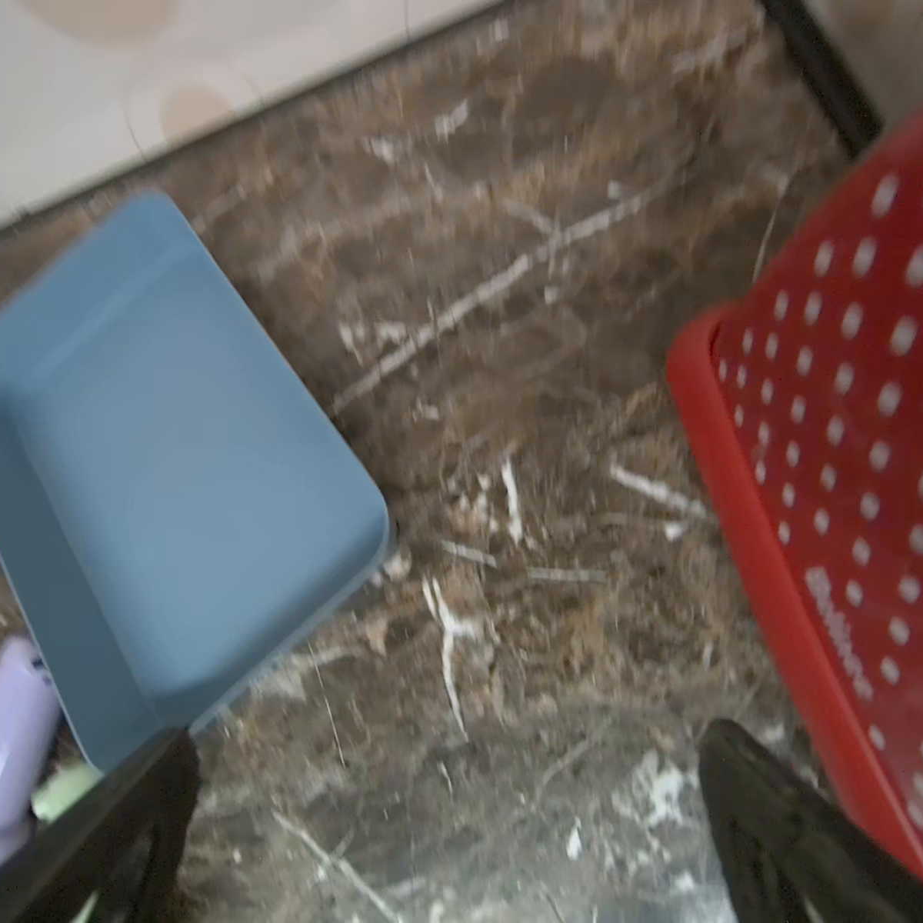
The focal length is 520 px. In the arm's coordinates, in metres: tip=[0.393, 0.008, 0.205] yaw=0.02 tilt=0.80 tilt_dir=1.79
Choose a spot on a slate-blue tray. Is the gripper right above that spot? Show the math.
Slate-blue tray: at (180, 501)
Spot straight below the gripper: (517, 684)
Offset right in the image ≈ -0.198 m
Offset up in the image ≈ 0.091 m
Image right, in the arm's axes = (cos(yaw), sin(yaw)) = (cos(0.02), sin(0.02)) = (1.000, 0.020)
Image up, in the arm's axes = (-sin(yaw), cos(yaw)) = (-0.020, 1.000)
Move = offset right * image right + offset up * image up = -0.198 * (1.000, 0.020) + 0.091 * (-0.020, 1.000) = (-0.200, 0.087) m
New position = tip + move = (0.393, 0.008) + (-0.200, 0.087) = (0.193, 0.095) m
Distance to move = sqrt((-0.200)^2 + 0.087^2) = 0.218 m
Lined up (within 0.02 m)? 0.218 >= 0.02, so no
